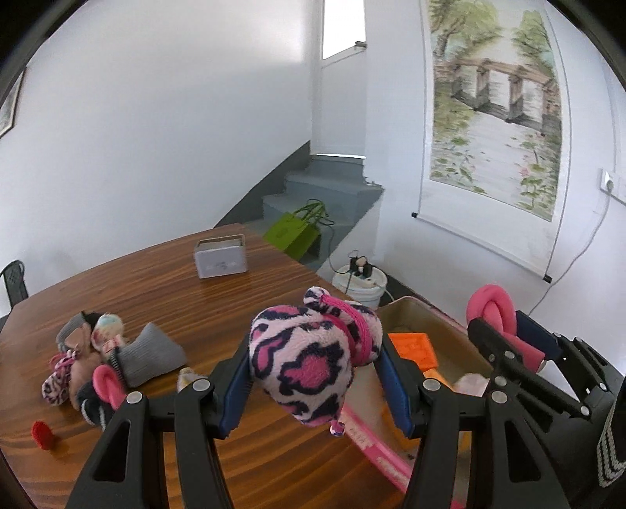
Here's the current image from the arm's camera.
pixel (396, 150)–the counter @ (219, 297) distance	121 centimetres
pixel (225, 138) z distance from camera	152 centimetres
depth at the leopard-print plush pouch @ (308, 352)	9 centimetres
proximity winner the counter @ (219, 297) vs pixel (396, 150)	the counter @ (219, 297)
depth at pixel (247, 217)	194 centimetres
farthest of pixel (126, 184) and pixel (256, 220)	pixel (256, 220)
